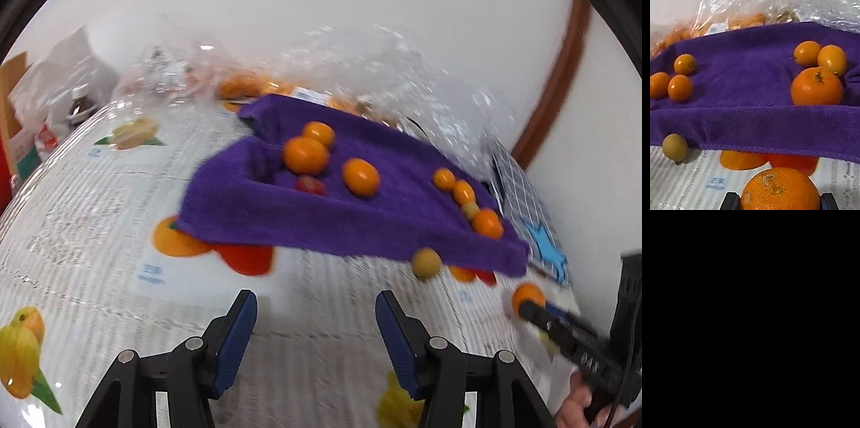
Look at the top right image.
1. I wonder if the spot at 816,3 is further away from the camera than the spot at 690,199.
Yes
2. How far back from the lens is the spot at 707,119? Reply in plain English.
From where the picture was taken, the spot at 707,119 is about 19.0 cm away.
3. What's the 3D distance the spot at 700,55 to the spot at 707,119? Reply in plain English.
The estimated distance from the spot at 707,119 to the spot at 700,55 is 22.5 cm.
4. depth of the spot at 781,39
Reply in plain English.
The z-distance from the camera to the spot at 781,39 is 33.6 cm.
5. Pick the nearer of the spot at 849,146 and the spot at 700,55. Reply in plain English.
Between the spot at 849,146 and the spot at 700,55, the one closer to the camera is the spot at 849,146.
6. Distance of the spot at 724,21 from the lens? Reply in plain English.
Along the camera's viewing axis, the spot at 724,21 is 44.5 cm out.
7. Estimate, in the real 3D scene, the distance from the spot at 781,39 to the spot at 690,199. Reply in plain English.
As the crow flies, the spot at 781,39 to the spot at 690,199 is 25.3 cm.
